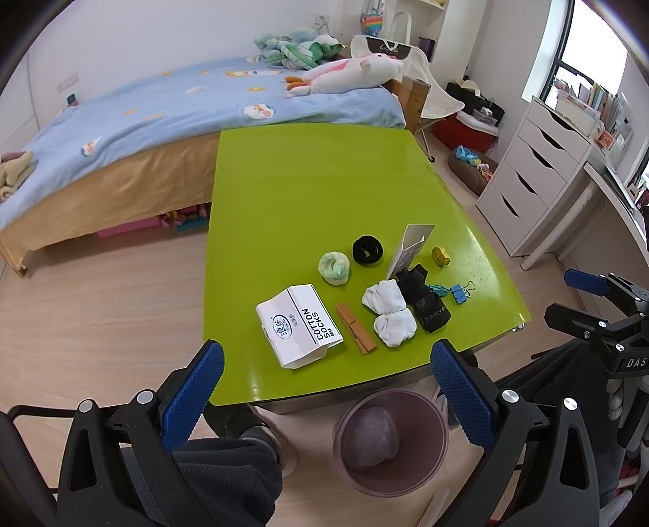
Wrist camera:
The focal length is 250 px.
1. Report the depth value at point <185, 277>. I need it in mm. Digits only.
701
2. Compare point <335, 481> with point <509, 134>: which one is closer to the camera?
point <335, 481>
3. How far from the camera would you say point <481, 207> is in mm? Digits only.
1078
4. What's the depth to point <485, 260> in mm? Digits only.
361
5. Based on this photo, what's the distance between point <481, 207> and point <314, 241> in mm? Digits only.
1144
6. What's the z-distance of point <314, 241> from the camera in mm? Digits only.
332
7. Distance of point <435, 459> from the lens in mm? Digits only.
335
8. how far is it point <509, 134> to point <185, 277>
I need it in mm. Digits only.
2061
